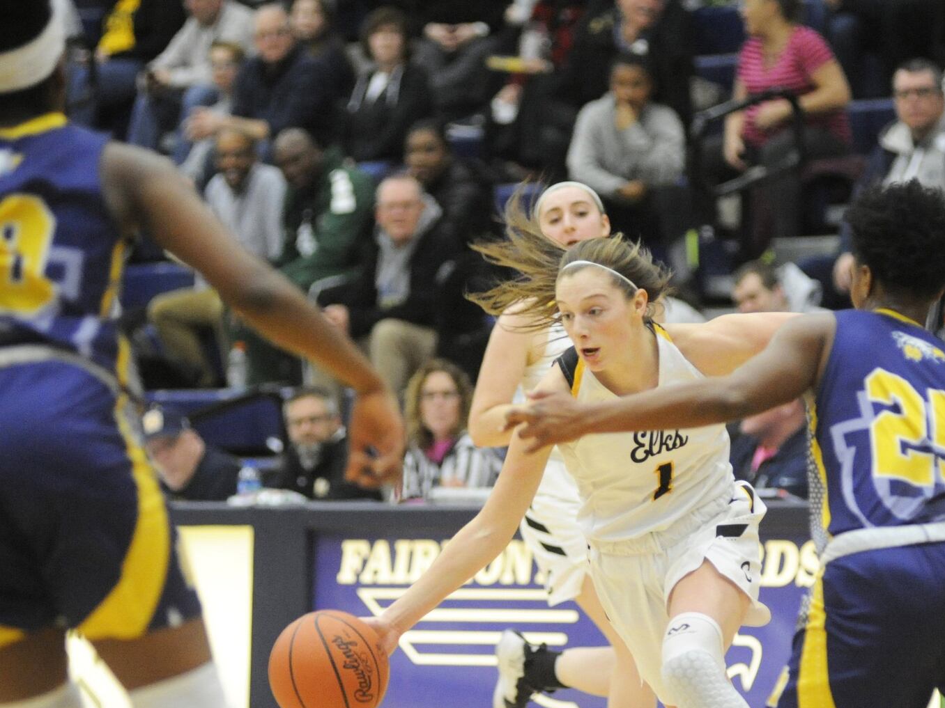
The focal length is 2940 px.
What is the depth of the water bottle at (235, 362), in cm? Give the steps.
Endpoints: (237, 340), (237, 390)
Physical size ≈ 32.9 cm
Size in the image = 390 - 340 = 50 px
Depth = focal length · physical size / size in the image = 2940 · 32.9 / 50 = 1934.5 cm
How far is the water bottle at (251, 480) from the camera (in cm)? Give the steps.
Endpoints: (245, 462), (245, 494)
Physical size ≈ 17.6 cm
Size in the image = 494 - 462 = 32 px
Depth = focal length · physical size / size in the image = 2940 · 17.6 / 32 = 1617.0 cm
